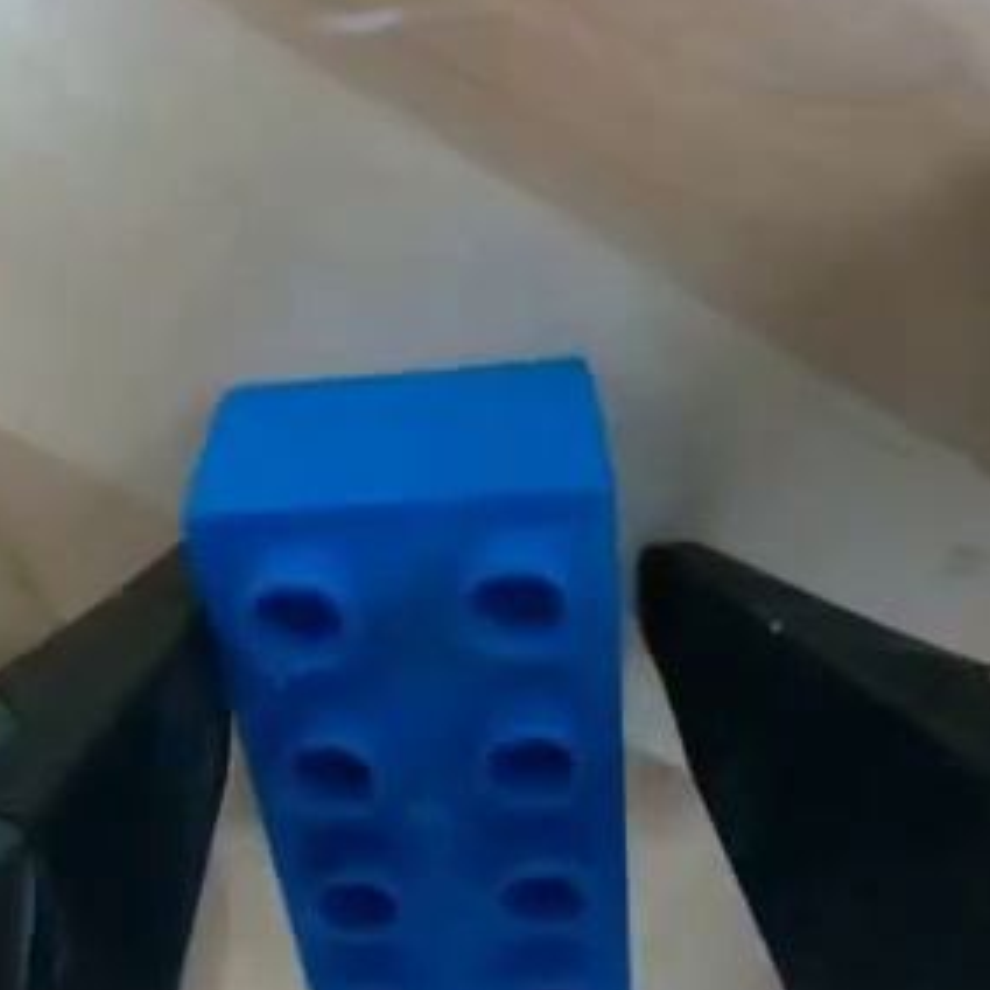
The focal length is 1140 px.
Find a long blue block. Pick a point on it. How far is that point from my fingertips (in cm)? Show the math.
Where the fingertips would meet: pixel (473, 590), depth ~ 10.9 cm
Long blue block: pixel (411, 704), depth ~ 9.0 cm
Ahead = object depth - fingertip depth = 9.0 - 10.9 = -1.9 cm
Right of the fingertips ~ -0.7 cm
Down from the fingertips ~ 0.6 cm
Distance = sqrt(ahead**2 + right**2 + down**2) = sqrt((-1.9)**2 + (-0.7)**2 + 0.6**2) = 2.1 cm
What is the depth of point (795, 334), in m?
0.093
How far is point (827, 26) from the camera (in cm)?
8.1
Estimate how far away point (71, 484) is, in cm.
10.5
